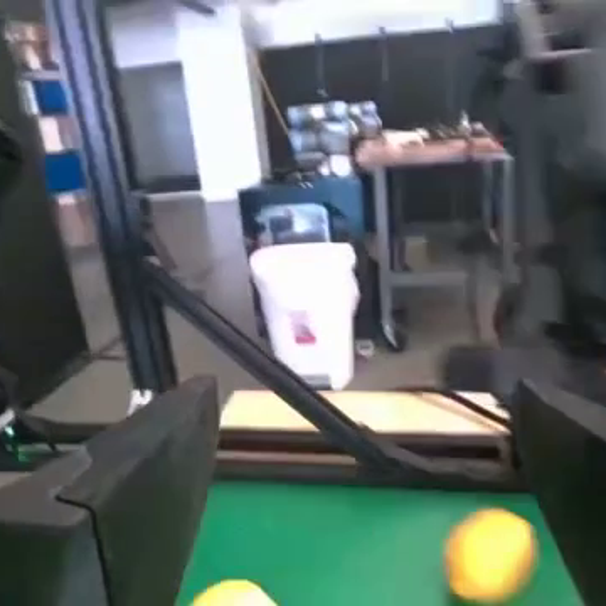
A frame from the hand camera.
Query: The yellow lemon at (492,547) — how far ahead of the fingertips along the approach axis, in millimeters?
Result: Something like 203 millimeters.
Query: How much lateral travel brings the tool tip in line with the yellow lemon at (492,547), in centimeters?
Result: 11.2 centimeters to the right.
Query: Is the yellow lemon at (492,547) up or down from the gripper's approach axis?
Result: Move down.
